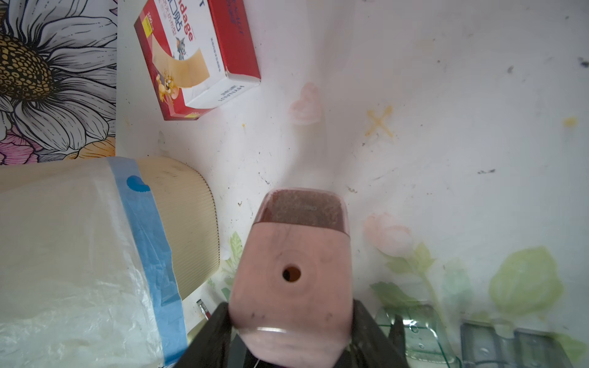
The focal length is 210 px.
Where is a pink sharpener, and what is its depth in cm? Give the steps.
Location: (291, 293)
Opposite edges: (235, 278), (351, 278)
Size in pixels = 351 - 235 = 116 px
True size: about 4.9 cm
Depth = focal length * true size / size in pixels = 210 * 4.9 / 116 = 8.9 cm
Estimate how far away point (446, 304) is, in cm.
17.1
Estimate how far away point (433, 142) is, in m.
0.146
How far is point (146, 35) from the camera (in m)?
0.229
